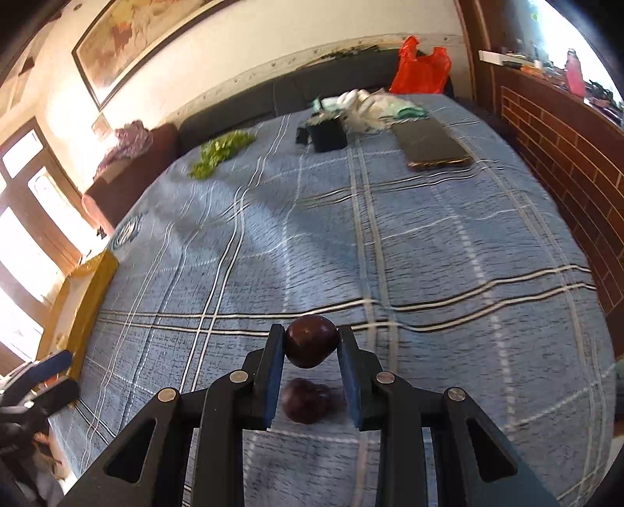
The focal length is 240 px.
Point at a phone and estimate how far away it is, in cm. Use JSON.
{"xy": [431, 146], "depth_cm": 24.0}
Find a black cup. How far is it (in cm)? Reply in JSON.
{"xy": [328, 133], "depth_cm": 31.2}
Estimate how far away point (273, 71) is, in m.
1.18
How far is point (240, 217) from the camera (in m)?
0.28
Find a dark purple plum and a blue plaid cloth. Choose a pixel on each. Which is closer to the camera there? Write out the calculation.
Dark purple plum: pixel (312, 345), depth: about 10.9 cm
Blue plaid cloth: pixel (351, 242), depth: about 20.3 cm
Compare the depths: 10.9 < 20.3
Closer: dark purple plum
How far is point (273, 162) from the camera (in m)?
0.35
